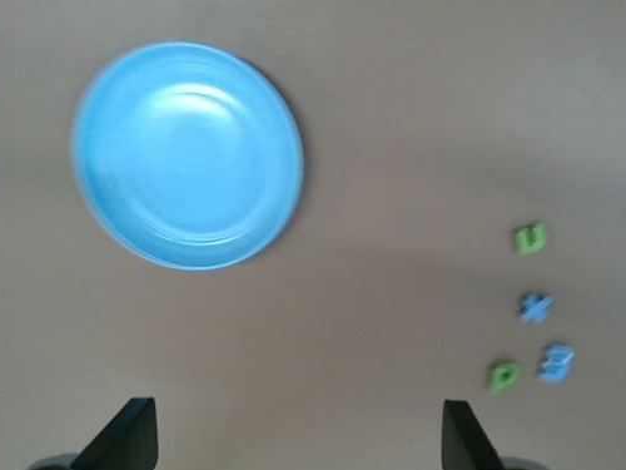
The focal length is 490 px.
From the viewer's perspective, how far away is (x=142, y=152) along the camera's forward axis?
45.3 centimetres

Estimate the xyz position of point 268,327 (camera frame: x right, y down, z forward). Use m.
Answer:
(-0.045, 0.095, 0.499)

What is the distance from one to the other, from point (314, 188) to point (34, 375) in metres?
0.37

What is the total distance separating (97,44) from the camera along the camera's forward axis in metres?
0.43

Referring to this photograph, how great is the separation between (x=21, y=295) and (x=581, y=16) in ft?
1.94

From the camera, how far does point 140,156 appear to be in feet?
1.49

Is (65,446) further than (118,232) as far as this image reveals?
Yes

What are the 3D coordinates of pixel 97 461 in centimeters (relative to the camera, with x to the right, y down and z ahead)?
(-5.2, 5.4, 11.6)

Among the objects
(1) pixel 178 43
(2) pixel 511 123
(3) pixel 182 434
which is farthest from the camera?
(3) pixel 182 434

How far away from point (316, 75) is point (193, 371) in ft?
1.07

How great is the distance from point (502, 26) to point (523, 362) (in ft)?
1.07

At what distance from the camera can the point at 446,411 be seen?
0.463 feet

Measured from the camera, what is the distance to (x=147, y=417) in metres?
0.14

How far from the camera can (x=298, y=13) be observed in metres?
0.41

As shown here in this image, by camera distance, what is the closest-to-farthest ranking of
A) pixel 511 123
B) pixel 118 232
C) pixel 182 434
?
pixel 511 123 → pixel 118 232 → pixel 182 434

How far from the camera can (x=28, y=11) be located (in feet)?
1.41

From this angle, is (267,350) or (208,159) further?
(267,350)

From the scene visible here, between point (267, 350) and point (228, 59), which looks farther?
point (267, 350)

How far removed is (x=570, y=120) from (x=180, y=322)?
42.1 centimetres

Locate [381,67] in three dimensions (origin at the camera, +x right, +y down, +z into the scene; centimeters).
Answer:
(6.0, -14.6, 42.2)

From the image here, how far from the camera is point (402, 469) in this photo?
54.1 cm

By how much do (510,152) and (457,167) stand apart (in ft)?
0.16

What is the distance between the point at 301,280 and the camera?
1.582 ft
